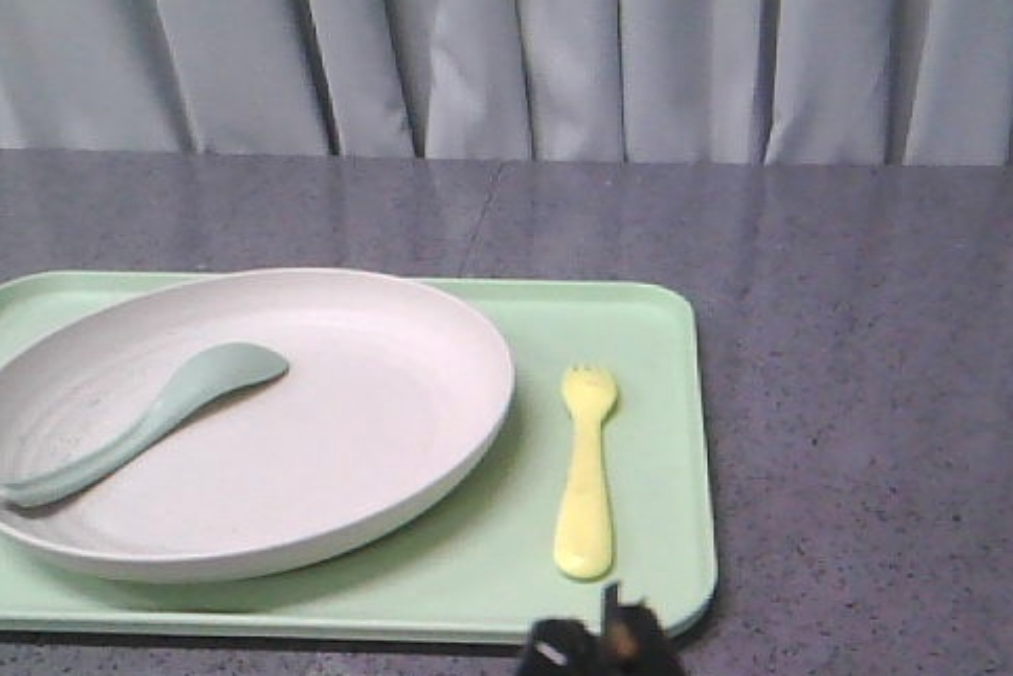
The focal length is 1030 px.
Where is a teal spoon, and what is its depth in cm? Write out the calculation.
Location: (233, 367)
Opposite edges: (4, 501), (266, 348)
Apparent span = √((266 - 4)² + (501 - 348)²) = 303 px
Real span ≈ 13.2 cm
Depth = focal length × real span / apparent span = 1030 × 13.2 / 303 = 44.9 cm
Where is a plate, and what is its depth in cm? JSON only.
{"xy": [294, 476], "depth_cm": 42.5}
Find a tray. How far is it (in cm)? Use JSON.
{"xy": [465, 572], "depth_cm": 38.1}
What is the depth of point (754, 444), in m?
0.453
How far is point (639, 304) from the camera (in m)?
0.556
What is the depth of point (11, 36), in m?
0.748
